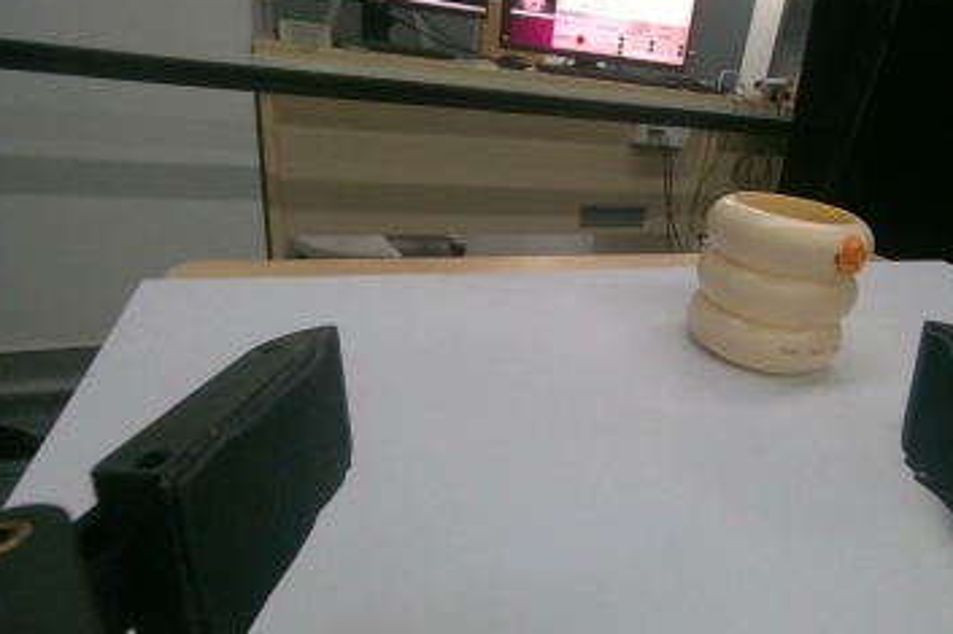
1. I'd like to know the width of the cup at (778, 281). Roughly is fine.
10cm.
